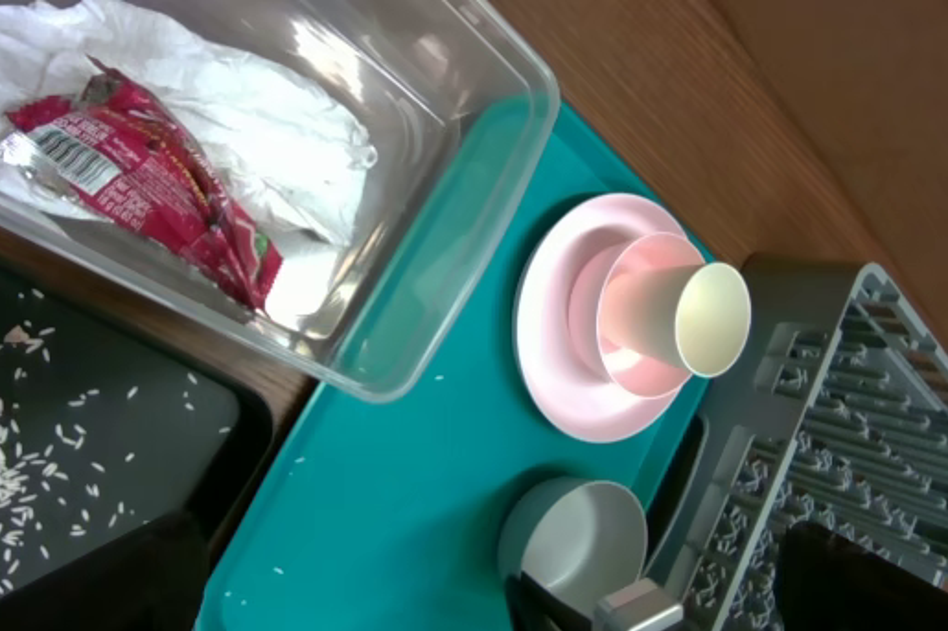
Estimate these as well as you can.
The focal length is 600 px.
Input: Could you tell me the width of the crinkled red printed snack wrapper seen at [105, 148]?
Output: 5.1 centimeters.
